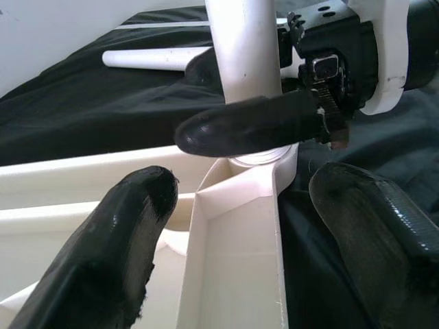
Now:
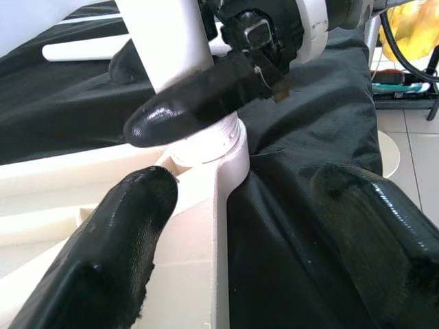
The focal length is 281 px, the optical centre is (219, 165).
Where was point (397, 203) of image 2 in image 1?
on the gripper
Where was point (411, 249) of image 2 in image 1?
on the gripper
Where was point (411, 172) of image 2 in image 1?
out of view
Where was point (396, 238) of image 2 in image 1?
on the gripper
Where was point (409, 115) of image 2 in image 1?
out of view
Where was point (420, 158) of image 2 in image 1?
out of view
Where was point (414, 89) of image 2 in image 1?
out of view
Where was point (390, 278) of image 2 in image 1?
on the gripper
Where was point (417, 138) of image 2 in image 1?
out of view
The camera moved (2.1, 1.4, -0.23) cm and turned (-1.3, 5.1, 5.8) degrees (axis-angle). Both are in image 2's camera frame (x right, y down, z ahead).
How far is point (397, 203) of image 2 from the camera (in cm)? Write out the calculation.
In image 1: it moves with the camera, so can't triangulate
Depth ≈ 6.6 cm
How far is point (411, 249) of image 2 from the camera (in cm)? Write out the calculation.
In image 1: it moves with the camera, so can't triangulate
Depth ≈ 5.8 cm
